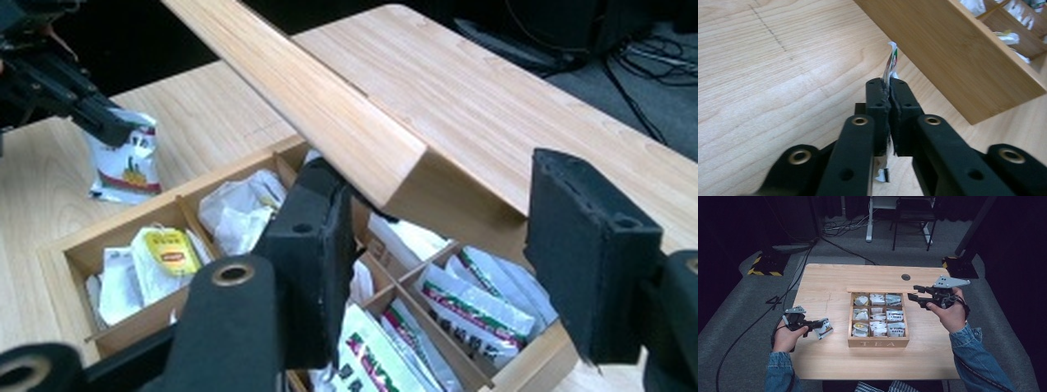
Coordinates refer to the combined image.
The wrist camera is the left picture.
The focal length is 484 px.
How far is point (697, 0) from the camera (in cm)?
196.9
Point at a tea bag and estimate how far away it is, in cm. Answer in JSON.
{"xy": [125, 162], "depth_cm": 39.3}
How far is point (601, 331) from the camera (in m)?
0.07
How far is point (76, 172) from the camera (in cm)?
43.3
